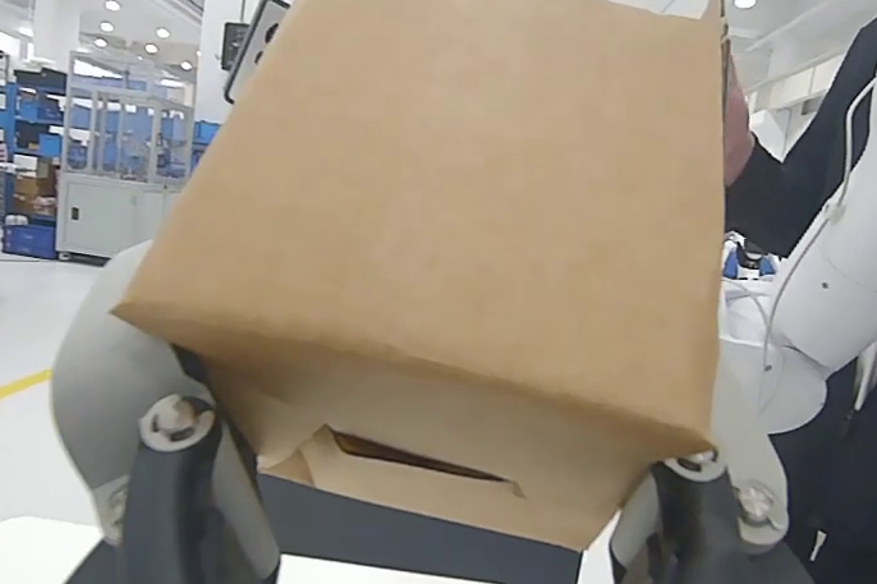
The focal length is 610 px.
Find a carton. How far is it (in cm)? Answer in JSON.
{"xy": [437, 263], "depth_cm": 9.2}
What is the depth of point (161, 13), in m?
6.190
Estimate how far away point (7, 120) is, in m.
5.739
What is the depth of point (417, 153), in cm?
10.2
